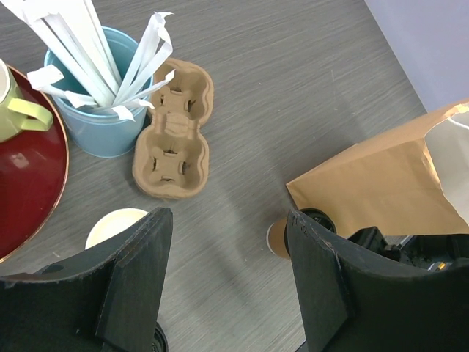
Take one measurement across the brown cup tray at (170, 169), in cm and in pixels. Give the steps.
True size ≈ 21.4 cm
Edges: (166, 198), (185, 61)
Size in the image = sqrt((185 - 166)^2 + (198 - 61)^2) = 138 px
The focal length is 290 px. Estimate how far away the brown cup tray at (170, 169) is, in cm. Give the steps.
Depth = focal length * true size / size in the image = 290 * 21.4 / 138 = 45.0 cm
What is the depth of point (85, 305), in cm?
6.2
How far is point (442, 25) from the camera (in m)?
0.670
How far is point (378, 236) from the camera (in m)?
0.291
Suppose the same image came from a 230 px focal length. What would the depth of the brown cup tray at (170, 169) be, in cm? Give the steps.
Depth = focal length * true size / size in the image = 230 * 21.4 / 138 = 35.7 cm
